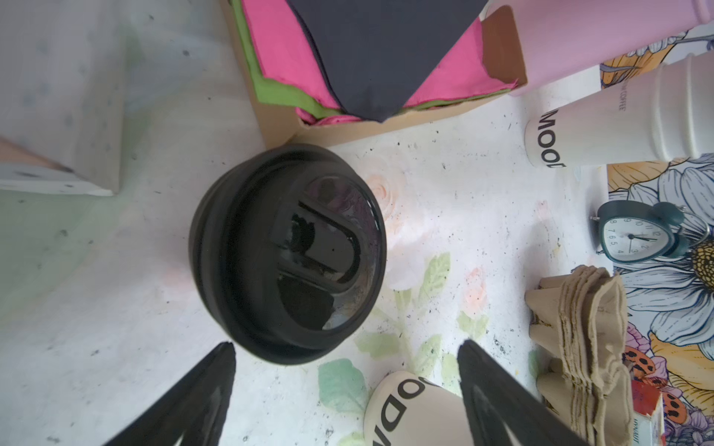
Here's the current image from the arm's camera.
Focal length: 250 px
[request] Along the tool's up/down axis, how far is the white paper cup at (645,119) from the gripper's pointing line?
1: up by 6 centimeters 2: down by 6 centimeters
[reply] 1
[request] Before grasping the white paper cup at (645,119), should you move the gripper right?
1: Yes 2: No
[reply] 1
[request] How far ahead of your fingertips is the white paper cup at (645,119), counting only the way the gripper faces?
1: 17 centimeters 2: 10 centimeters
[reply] 1
